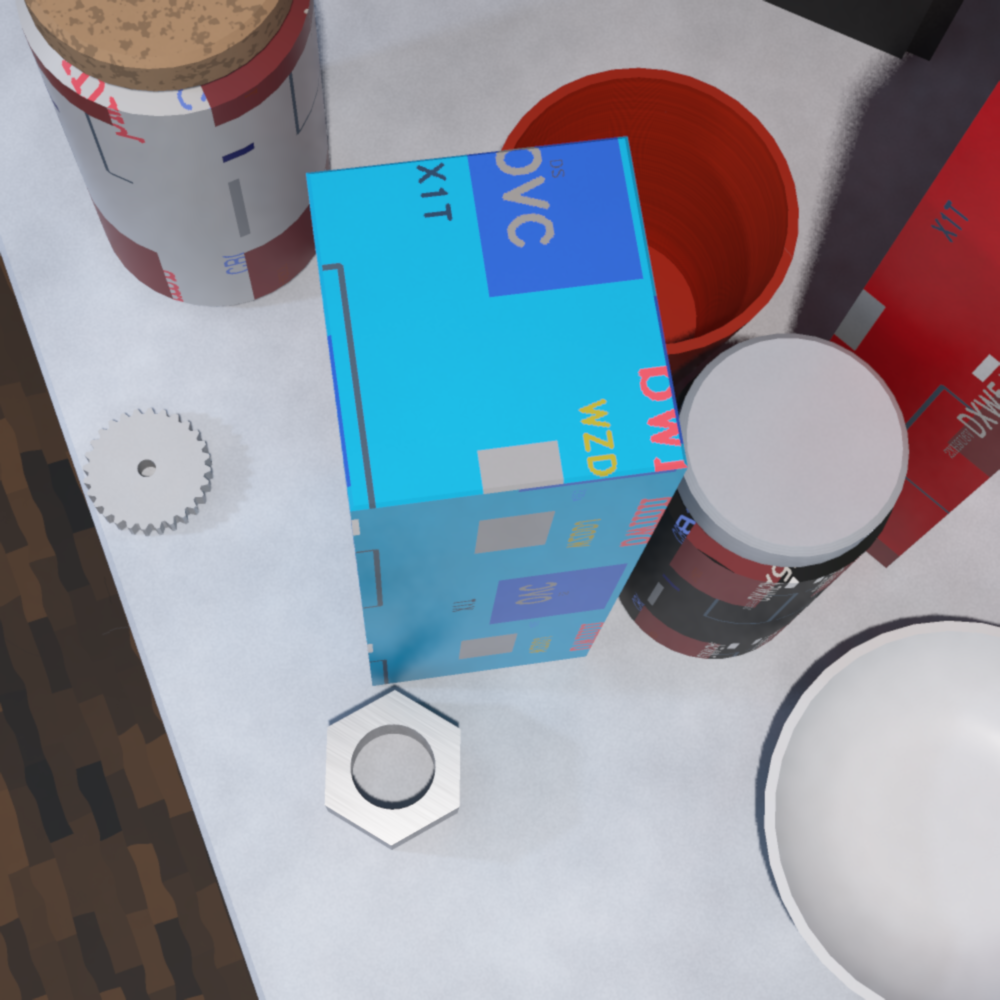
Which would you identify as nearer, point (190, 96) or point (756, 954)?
point (190, 96)

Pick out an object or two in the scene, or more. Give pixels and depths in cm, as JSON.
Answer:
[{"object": "box", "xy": [494, 399], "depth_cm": 34.3}, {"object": "nut", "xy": [371, 727], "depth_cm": 51.2}]

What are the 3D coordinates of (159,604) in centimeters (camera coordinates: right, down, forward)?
(-10.4, 3.2, 53.9)

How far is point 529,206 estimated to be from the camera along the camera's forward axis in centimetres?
35.4

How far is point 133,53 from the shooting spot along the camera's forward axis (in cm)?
41.8

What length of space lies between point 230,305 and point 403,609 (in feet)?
0.565

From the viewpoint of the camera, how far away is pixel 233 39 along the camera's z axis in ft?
1.385

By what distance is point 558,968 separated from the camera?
1.696ft

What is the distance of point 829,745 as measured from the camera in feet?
1.730

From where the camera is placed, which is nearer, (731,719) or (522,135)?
(522,135)

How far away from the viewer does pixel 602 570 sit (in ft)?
1.387

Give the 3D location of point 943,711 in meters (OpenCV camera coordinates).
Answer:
(0.134, 0.064, 0.536)

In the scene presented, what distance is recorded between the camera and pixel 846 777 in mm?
531

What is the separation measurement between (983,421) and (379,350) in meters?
0.167

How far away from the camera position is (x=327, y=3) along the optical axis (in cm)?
59.6

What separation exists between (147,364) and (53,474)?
0.838m

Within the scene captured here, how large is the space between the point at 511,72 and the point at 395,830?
255mm

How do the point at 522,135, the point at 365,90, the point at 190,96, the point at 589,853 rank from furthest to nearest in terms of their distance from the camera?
the point at 365,90, the point at 589,853, the point at 522,135, the point at 190,96
